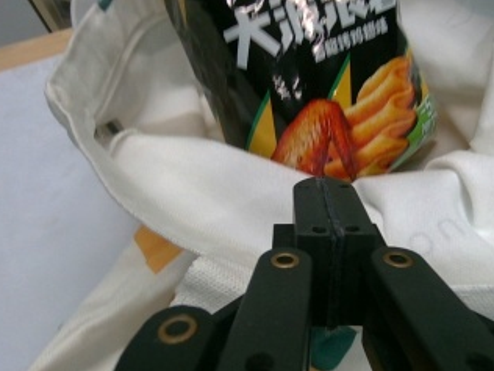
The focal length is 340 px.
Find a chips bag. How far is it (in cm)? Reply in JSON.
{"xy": [305, 71], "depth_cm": 16.1}
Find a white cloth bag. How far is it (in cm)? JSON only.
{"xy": [483, 229], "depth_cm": 11.3}
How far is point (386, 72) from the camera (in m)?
0.172
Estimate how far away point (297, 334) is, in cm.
5.1
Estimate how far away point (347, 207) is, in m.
0.088
